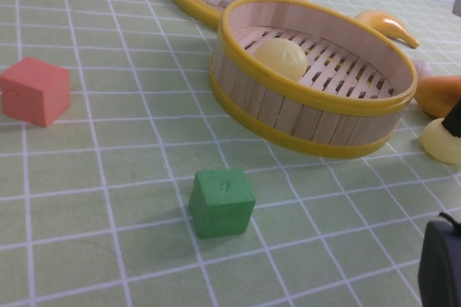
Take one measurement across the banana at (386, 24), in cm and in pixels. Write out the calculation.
Physical size ≈ 10.7 cm
Opposite edges: (363, 11), (419, 43)
Size in the image = sqrt((419 - 363)^2 + (43 - 11)^2) = 64 px
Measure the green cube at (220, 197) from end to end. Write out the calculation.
Physical size ≈ 4.6 cm
Opposite edges: (218, 170), (225, 235)
Size in the image = sqrt((225 - 218)^2 + (235 - 170)^2) = 65 px
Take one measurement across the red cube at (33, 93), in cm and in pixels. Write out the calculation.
Physical size ≈ 4.7 cm
Opposite edges: (25, 121), (43, 61)
Size in the image = sqrt((43 - 25)^2 + (121 - 61)^2) = 63 px
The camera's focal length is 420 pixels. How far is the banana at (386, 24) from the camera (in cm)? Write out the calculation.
Distance from the camera = focal length * physical size / size in the image = 420 * 10.7 / 64 = 70.2 cm
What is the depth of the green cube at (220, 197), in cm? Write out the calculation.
Distance from the camera = focal length * physical size / size in the image = 420 * 4.6 / 65 = 29.7 cm
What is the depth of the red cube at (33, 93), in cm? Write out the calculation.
Distance from the camera = focal length * physical size / size in the image = 420 * 4.7 / 63 = 31.3 cm
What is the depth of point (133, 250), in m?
0.269
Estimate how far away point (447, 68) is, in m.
0.681
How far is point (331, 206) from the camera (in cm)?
35.2
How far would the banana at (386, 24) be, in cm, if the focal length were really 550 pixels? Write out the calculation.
Distance from the camera = focal length * physical size / size in the image = 550 * 10.7 / 64 = 92.0 cm
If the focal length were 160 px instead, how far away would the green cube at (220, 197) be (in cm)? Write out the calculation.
Distance from the camera = focal length * physical size / size in the image = 160 * 4.6 / 65 = 11.3 cm
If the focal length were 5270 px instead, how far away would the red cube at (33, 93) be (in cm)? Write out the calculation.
Distance from the camera = focal length * physical size / size in the image = 5270 * 4.7 / 63 = 393.2 cm
